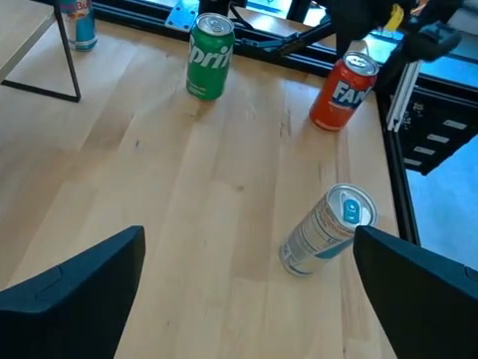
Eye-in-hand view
Trimming one side off the image so that the red can seen at (x=351, y=79) is cut out, which side goes, the left or right?

Right

Would the centre of the photo get closer to the red can seen at (x=351, y=79) if the red can seen at (x=351, y=79) were nudged slightly leftward?

Yes

